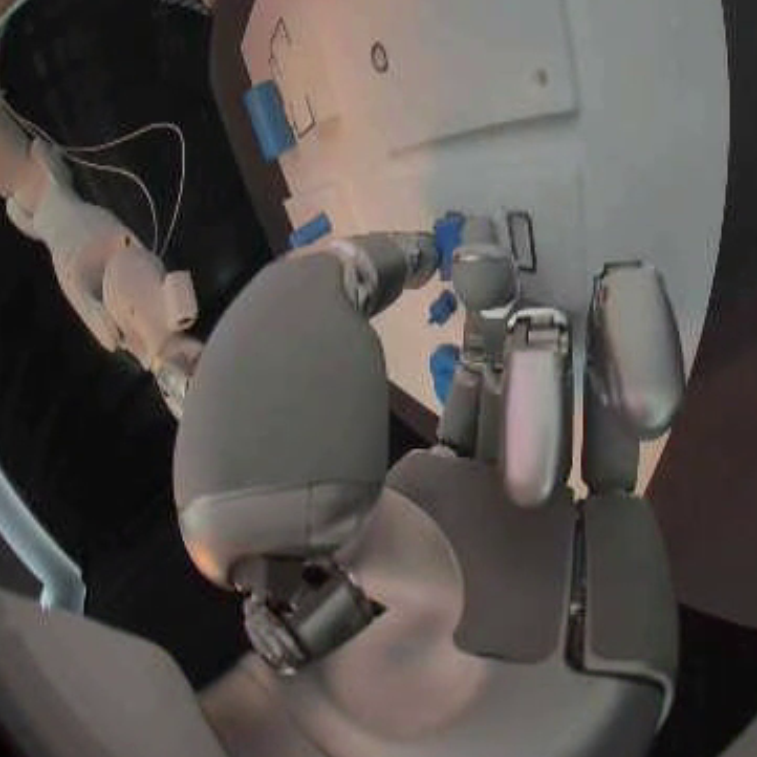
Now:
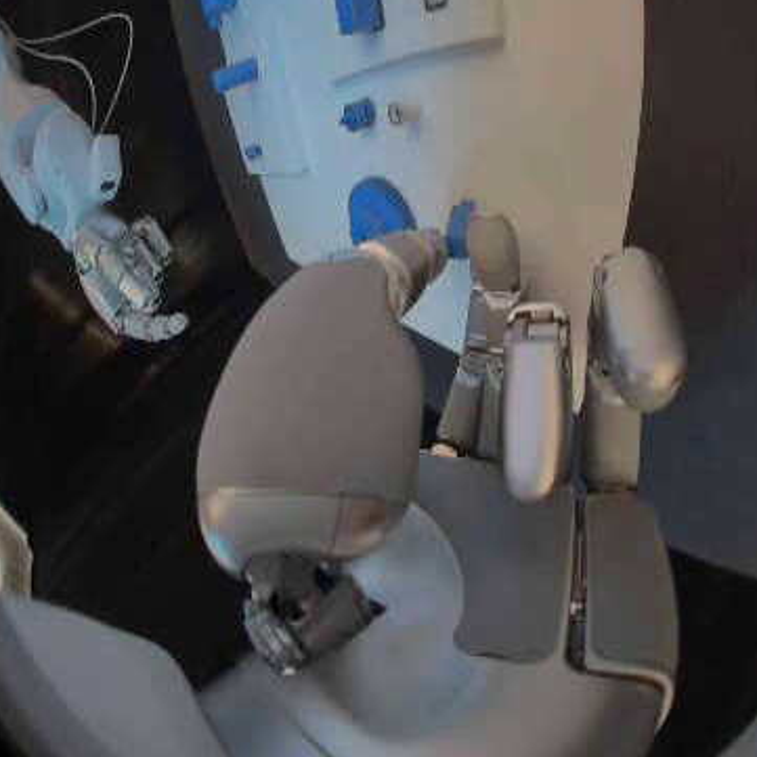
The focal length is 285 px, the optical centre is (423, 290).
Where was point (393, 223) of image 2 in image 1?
hidden
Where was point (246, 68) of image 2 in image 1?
[319, 223]
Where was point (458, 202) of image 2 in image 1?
hidden
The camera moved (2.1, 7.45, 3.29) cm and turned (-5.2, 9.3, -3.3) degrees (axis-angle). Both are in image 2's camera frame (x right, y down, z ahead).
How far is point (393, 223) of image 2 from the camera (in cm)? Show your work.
Same point in image 1: hidden, so can't triangulate
Depth ≈ 17.2 cm
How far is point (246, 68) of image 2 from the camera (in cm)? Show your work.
Same point in image 1: (319, 223)
Lens distortion: too large to triangulate
Depth ≈ 17.8 cm
